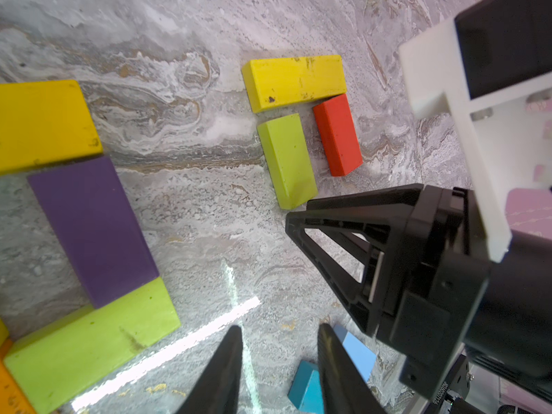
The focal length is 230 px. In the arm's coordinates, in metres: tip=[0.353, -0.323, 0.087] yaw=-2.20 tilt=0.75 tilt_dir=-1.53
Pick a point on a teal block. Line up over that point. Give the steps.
Teal block: at (305, 394)
Spot straight below the gripper: (216, 282)
Error right in the picture ≈ 0.065 m
Error up in the picture ≈ -0.094 m
Picture right, in the arm's axes = (cos(yaw), sin(yaw)) = (cos(-2.20), sin(-2.20)) = (-0.589, -0.808)
Picture up, in the arm's axes = (-sin(yaw), cos(yaw)) = (0.808, -0.589)
Move = error right × picture right + error up × picture up = 0.065 × (-0.589, -0.808) + (-0.094) × (0.808, -0.589) = (-0.114, 0.003) m
New position = tip + move = (0.353, -0.323) + (-0.114, 0.003) = (0.239, -0.320) m
Distance to move = √((-0.114)² + 0.003²) = 0.114 m
Lined up before the move (within 0.02 m)? 0.114 ≥ 0.02, so no
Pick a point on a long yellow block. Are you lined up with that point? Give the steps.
Long yellow block: at (22, 125)
Spot straight below the gripper: (216, 282)
Error right in the picture ≈ -0.083 m
Error up in the picture ≈ 0.080 m
Picture right, in the arm's axes = (cos(yaw), sin(yaw)) = (cos(-2.20), sin(-2.20)) = (-0.589, -0.808)
Picture up, in the arm's axes = (-sin(yaw), cos(yaw)) = (0.808, -0.589)
Move = error right × picture right + error up × picture up = -0.083 × (-0.589, -0.808) + 0.080 × (0.808, -0.589) = (0.114, 0.020) m
New position = tip + move = (0.353, -0.323) + (0.114, 0.020) = (0.467, -0.303) m
Distance to move = √(0.114² + 0.020²) = 0.116 m
Lined up (within 0.02 m)? 0.116 ≥ 0.02, so no
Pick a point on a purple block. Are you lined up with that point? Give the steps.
Purple block: at (81, 197)
Spot straight below the gripper: (216, 282)
Error right in the picture ≈ -0.066 m
Error up in the picture ≈ 0.053 m
Picture right, in the arm's axes = (cos(yaw), sin(yaw)) = (cos(-2.20), sin(-2.20)) = (-0.589, -0.808)
Picture up, in the arm's axes = (-sin(yaw), cos(yaw)) = (0.808, -0.589)
Move = error right × picture right + error up × picture up = -0.066 × (-0.589, -0.808) + 0.053 × (0.808, -0.589) = (0.082, 0.022) m
New position = tip + move = (0.353, -0.323) + (0.082, 0.022) = (0.435, -0.301) m
Distance to move = √(0.082² + 0.022²) = 0.085 m
Lined up (within 0.02 m)? 0.085 ≥ 0.02, so no
